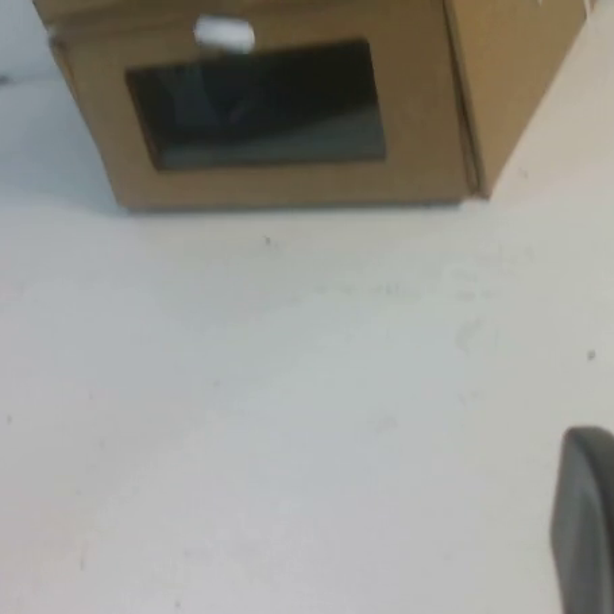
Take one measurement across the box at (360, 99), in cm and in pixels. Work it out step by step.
Actual span ≈ 32.6 cm
Opposite edges: (80, 106), (541, 96)
Apparent span = sqrt((541 - 80)^2 + (106 - 96)^2) = 461 px
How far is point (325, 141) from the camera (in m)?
0.516
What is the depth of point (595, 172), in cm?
49.4
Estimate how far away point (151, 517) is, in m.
0.356
